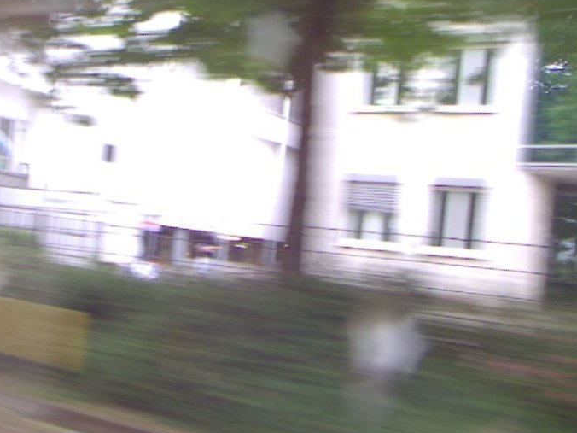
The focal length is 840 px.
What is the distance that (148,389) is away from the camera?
5926 mm

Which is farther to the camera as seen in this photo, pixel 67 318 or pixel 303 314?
pixel 67 318

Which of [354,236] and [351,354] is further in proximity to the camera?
[354,236]

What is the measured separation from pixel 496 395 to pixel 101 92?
18.8 ft

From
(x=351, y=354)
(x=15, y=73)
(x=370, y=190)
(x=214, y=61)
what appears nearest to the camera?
(x=15, y=73)

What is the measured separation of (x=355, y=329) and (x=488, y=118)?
14.9 m

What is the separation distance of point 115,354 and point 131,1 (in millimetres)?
3655

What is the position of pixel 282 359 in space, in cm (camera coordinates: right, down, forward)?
(-5, 97, 593)

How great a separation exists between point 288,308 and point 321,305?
0.28 meters

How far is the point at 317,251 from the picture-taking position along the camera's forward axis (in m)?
6.83

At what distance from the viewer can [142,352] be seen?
612 cm

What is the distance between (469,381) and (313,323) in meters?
1.20

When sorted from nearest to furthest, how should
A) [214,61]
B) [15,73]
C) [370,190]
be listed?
[15,73] < [214,61] < [370,190]

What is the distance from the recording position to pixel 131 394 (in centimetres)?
598

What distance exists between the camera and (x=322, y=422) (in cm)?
534

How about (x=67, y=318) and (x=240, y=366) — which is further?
(x=67, y=318)

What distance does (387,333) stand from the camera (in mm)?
6102

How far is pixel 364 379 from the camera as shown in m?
5.54

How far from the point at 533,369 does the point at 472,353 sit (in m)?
0.85

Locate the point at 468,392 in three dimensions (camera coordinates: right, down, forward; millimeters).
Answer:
(1182, 1123, 5618)

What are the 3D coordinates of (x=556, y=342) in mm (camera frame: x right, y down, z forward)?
(1749, 805, 5651)

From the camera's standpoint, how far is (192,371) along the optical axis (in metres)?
5.87

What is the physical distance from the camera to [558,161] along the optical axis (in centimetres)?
1789
